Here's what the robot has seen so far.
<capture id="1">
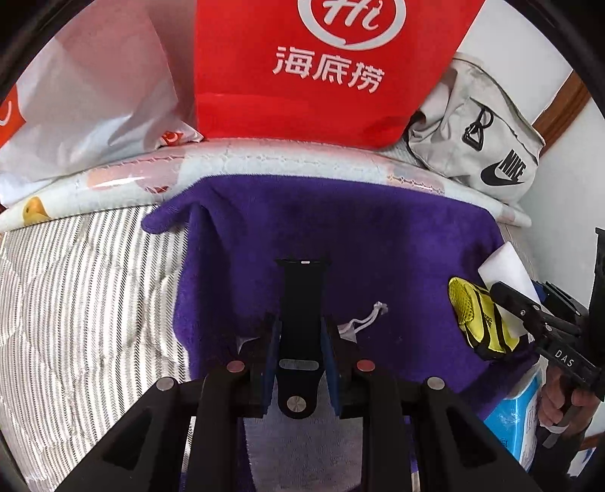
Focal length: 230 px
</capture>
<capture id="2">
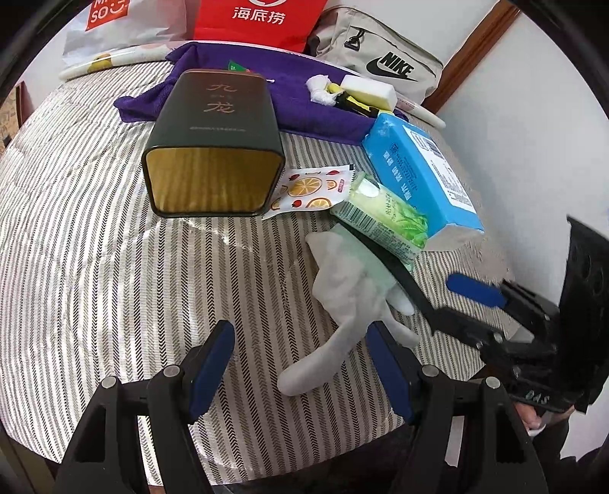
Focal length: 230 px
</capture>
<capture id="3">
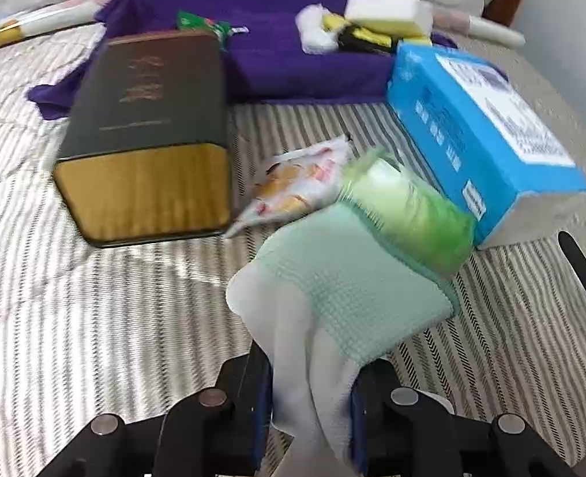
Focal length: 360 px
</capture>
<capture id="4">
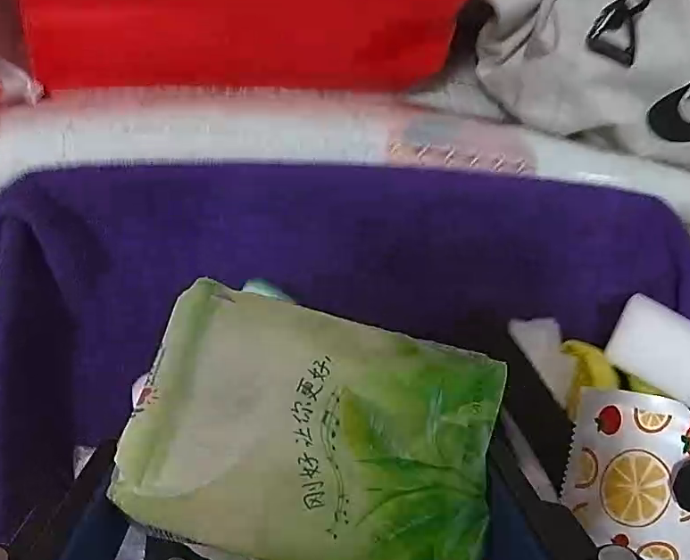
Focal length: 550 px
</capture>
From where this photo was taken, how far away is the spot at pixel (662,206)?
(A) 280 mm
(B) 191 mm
(A)
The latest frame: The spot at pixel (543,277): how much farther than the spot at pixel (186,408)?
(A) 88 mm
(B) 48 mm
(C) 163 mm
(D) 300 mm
(C)
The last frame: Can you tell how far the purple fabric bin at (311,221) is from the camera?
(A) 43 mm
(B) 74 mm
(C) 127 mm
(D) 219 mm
(D)
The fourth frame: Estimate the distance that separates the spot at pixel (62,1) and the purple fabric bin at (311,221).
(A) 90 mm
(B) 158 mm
(B)
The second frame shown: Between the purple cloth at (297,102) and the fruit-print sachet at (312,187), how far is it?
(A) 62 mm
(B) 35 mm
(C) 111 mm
(C)
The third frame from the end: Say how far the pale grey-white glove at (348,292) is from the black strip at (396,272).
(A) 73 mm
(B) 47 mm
(B)
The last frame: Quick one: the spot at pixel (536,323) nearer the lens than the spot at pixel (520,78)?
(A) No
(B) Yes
(B)
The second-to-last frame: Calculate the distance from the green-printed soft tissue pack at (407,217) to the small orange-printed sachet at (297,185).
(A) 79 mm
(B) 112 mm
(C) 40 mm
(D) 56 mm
(D)
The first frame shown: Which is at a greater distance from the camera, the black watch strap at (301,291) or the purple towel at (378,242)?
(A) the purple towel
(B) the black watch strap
(A)
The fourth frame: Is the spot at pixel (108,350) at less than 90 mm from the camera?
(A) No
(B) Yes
(A)
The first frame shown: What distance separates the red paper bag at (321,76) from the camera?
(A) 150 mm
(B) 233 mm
(A)
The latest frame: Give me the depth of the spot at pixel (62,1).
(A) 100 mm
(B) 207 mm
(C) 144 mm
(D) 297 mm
(B)
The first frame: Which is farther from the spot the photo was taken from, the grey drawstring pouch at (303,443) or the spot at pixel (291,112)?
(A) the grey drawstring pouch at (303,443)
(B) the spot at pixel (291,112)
(B)
